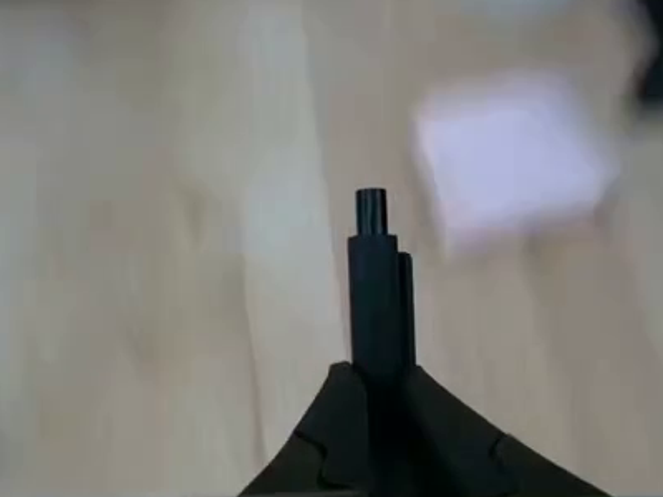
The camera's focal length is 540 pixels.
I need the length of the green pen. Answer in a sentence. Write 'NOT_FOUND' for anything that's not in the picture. NOT_FOUND
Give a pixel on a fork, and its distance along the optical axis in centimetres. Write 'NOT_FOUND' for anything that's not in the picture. NOT_FOUND
